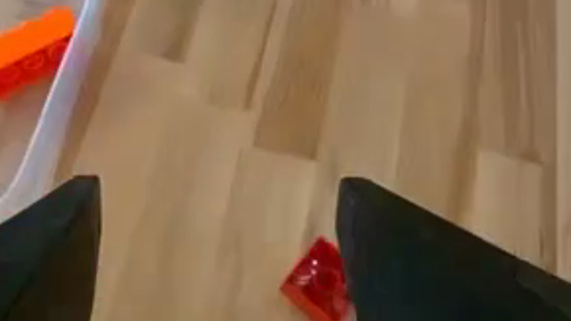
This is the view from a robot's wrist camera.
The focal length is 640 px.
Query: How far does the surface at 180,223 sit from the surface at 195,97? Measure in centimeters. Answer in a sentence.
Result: Measured in 3D, the distance from the surface at 195,97 to the surface at 180,223 is 7.9 cm.
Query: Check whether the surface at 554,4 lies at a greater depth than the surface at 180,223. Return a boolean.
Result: True
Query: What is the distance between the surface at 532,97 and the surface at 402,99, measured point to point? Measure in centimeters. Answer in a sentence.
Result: The distance from the surface at 532,97 to the surface at 402,99 is 7.8 cm.
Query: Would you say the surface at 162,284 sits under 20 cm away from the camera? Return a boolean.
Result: False
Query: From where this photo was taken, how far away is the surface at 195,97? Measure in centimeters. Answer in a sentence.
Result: The camera sees the surface at 195,97 at a depth of 38.1 cm.
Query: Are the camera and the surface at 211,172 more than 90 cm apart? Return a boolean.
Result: False
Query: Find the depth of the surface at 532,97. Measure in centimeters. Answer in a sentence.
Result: The surface at 532,97 has a depth from the camera of 41.0 cm.
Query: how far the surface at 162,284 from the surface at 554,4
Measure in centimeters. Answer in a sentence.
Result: The direct distance between the surface at 162,284 and the surface at 554,4 works out to 30.7 cm.
